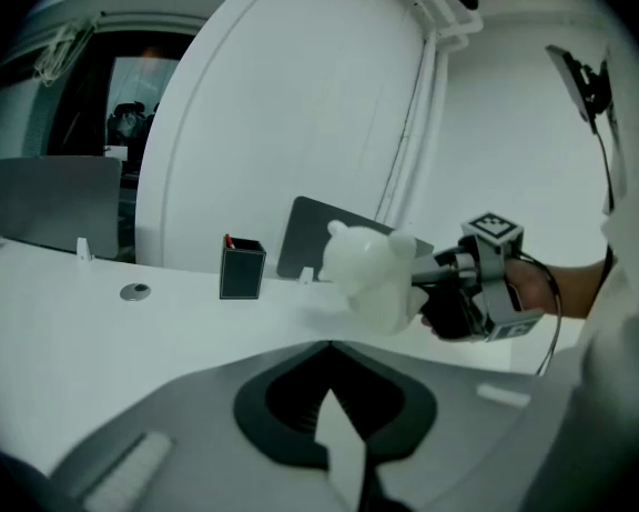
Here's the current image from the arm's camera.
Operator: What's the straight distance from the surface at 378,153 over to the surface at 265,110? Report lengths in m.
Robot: Just about 0.586 m.
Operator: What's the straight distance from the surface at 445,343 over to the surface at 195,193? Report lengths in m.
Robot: Just about 0.914 m.
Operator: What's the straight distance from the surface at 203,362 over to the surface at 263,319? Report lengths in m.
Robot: Just about 0.142 m.
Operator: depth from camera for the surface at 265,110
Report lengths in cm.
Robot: It's 47.2 cm away.
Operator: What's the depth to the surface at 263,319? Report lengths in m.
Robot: About 0.317 m.
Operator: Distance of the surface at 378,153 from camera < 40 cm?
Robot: no
